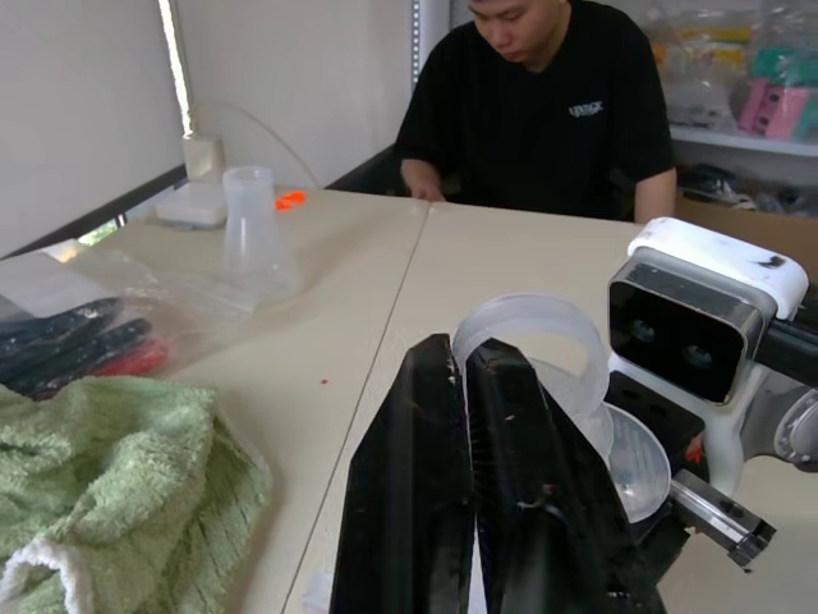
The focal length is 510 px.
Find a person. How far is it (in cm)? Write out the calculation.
Location: (550, 102)
Opposite edges: (415, 91), (666, 117)
Size in the image = sqrt((666 - 415)**2 + (117 - 91)**2) = 252 px
Real size ~ 50.3 cm
Distance = focal length * real size / size in the image = 510 * 50.3 / 252 = 101.8 cm
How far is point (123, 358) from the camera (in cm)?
39.6
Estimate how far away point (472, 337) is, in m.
0.099
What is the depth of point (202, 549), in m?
0.284
